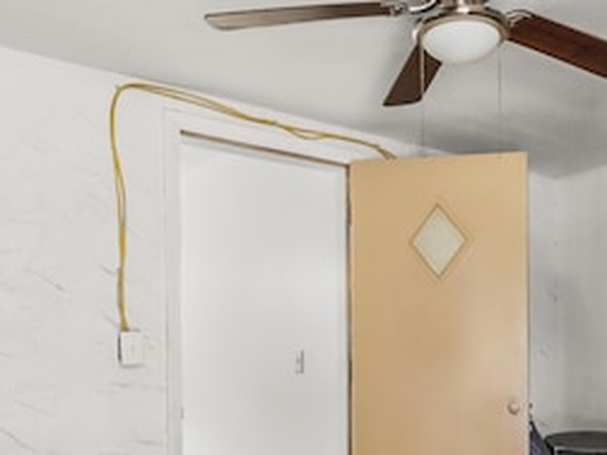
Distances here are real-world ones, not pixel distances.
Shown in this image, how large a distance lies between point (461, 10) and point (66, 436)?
2.10 meters

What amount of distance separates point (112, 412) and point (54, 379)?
0.25 metres

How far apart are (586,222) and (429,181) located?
1.41 metres

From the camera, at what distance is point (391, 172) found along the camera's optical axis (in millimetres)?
3530

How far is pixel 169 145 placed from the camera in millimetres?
3294

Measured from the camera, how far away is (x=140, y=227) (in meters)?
3.19

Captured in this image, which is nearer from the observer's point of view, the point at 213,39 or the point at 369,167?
the point at 213,39

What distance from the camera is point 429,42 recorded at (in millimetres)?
2077

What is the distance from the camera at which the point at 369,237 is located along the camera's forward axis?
3.55m

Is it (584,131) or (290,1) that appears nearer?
(290,1)

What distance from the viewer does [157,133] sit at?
329cm

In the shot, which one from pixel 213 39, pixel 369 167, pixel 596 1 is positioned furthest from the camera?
pixel 369 167

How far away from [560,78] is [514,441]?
5.15ft

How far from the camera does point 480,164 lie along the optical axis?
10.8ft

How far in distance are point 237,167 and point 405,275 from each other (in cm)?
169

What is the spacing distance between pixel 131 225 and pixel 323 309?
1114 mm

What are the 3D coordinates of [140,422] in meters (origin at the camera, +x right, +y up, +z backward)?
(-0.62, -0.78, -3.10)

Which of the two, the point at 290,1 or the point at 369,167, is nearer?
the point at 290,1

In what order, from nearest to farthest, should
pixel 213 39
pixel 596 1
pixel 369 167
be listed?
pixel 596 1
pixel 213 39
pixel 369 167

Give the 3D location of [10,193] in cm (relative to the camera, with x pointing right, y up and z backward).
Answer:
(-102, 11, -296)

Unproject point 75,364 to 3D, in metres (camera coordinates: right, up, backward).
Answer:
(-0.83, -0.53, -2.99)

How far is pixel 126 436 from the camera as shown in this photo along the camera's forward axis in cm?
306

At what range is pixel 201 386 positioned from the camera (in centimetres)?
508
